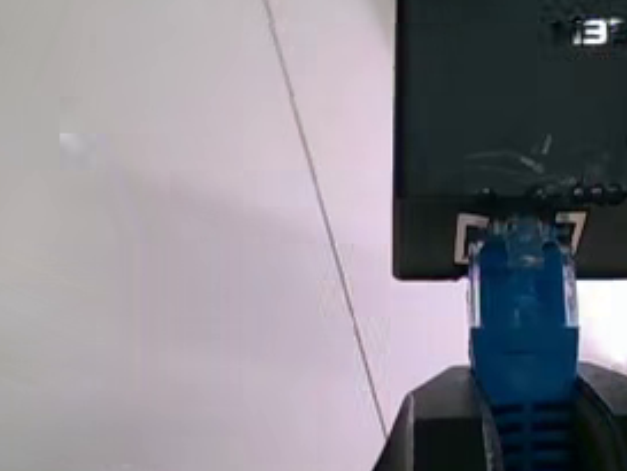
Question: Compute the depth of the point at x=416, y=173 in camera coordinates. Report lengths in centimetres.
Answer: The distance between the lens and the point at x=416, y=173 is 9.8 centimetres.

Question: How far from the camera would you say the point at x=538, y=394 is? Report lengths in centimetres.
Answer: Measured from the camera, the point at x=538, y=394 is 8.8 centimetres away.

Question: Pick the nearer of the point at x=74, y=191 and the point at x=506, y=214.
Answer: The point at x=74, y=191 and the point at x=506, y=214 differ in depth, and the closer of them is the point at x=506, y=214.

Question: Let me know the depth of the point at x=520, y=79. Report lengths in centimetres.
Answer: The point at x=520, y=79 has a depth from the camera of 10.1 centimetres.

Question: For this image, determine the depth of the point at x=504, y=435. Report lengths in centimetres.
Answer: Relative to the camera, the point at x=504, y=435 sits at a depth of 8.7 centimetres.

Question: depth from camera for the point at x=566, y=279
Report lengths in centimetres.
Answer: The depth of the point at x=566, y=279 is 9.3 centimetres.

